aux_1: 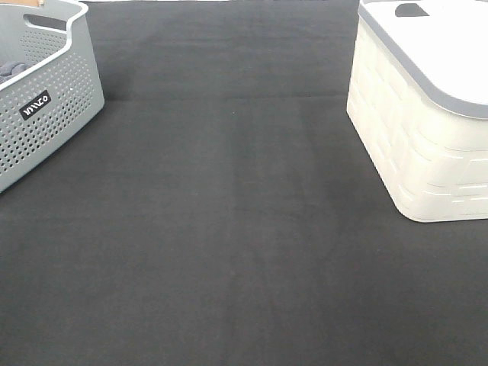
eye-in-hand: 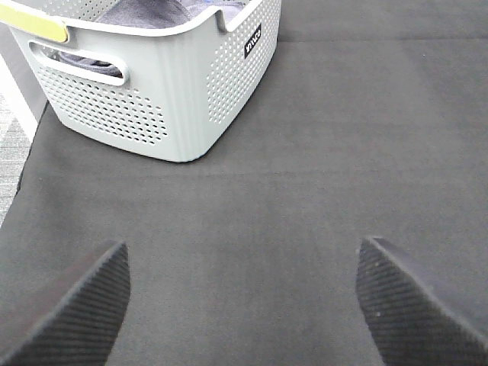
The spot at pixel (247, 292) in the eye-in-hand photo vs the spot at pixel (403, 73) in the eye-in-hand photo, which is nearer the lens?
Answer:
The spot at pixel (247, 292) in the eye-in-hand photo
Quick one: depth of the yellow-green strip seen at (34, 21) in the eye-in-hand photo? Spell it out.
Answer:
Thirty-six centimetres
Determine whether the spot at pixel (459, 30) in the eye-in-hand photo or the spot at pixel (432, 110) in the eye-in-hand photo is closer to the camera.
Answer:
The spot at pixel (432, 110) in the eye-in-hand photo
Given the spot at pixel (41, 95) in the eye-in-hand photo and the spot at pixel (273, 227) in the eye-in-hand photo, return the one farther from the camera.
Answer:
The spot at pixel (41, 95) in the eye-in-hand photo
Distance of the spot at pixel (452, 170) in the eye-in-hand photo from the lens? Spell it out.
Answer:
Forty-eight centimetres
